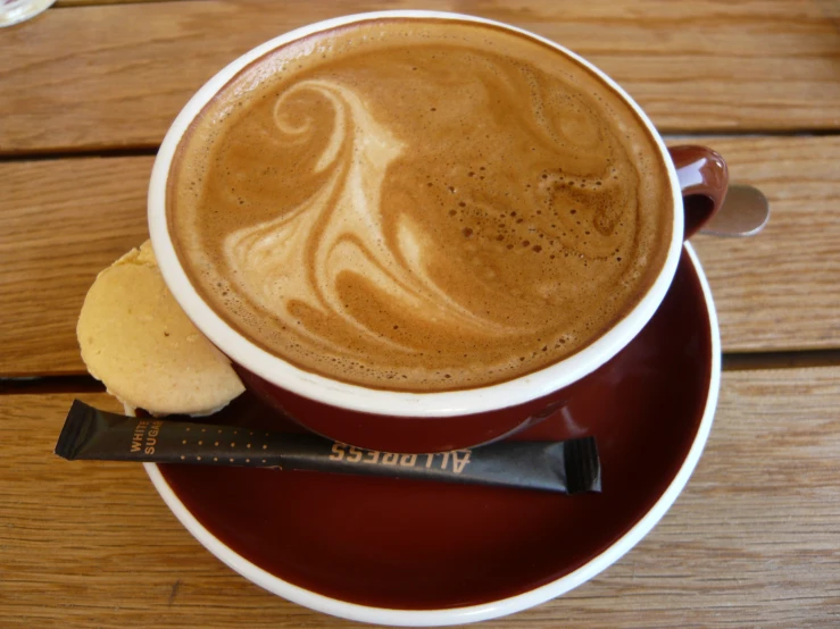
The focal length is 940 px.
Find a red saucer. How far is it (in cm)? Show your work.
Position in the image: (480, 519)
Opposite edges: (225, 560), (712, 410)
Span in pixels = √((712 − 225)² + (560 − 410)²) = 510 px
Real span ≈ 11.7 cm
Depth = focal length × real span / span in pixels = 940 × 11.7 / 510 = 21.6 cm
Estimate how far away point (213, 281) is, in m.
0.204
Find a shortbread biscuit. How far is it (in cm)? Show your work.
Position in the image: (149, 343)
Opposite edges: (97, 277), (208, 413)
Span in pixels = √((208 − 97)² + (413 − 277)²) = 176 px
Real span ≈ 4.2 cm
Depth = focal length × real span / span in pixels = 940 × 4.2 / 176 = 22.4 cm
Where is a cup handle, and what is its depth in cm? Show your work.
Position in the image: (699, 184)
Opposite edges: (698, 147), (701, 226)
Span in pixels = √((701 − 698)² + (226 − 147)²) = 79 px
Real span ≈ 1.9 cm
Depth = focal length × real span / span in pixels = 940 × 1.9 / 79 = 22.6 cm
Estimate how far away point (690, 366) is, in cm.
23.4
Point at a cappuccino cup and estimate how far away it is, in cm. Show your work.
Position in the image: (422, 224)
Opposite edges: (149, 219), (699, 224)
Span in pixels = √((699 − 149)² + (224 − 219)²) = 550 px
Real span ≈ 12.6 cm
Depth = focal length × real span / span in pixels = 940 × 12.6 / 550 = 21.5 cm
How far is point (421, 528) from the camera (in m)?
0.215
